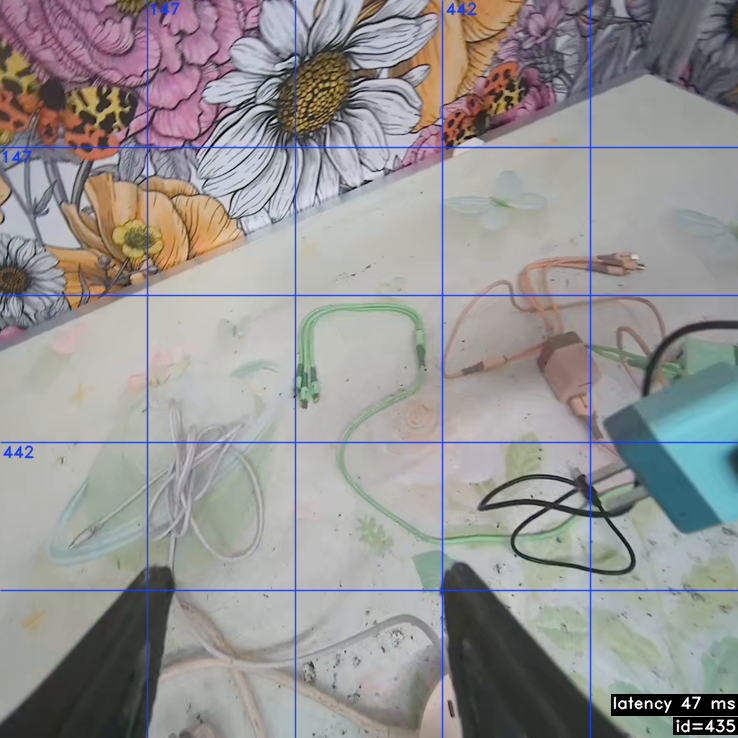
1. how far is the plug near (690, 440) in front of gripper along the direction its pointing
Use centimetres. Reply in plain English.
The forward distance from the fingertips along the gripper's axis to the plug near (690, 440) is 5.0 centimeters.
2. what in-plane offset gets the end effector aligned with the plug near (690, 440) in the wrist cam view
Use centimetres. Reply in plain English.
To face the plug near (690, 440) head-on, the hand should translate 13.1 centimeters to the right and 0.1 centimeters up.
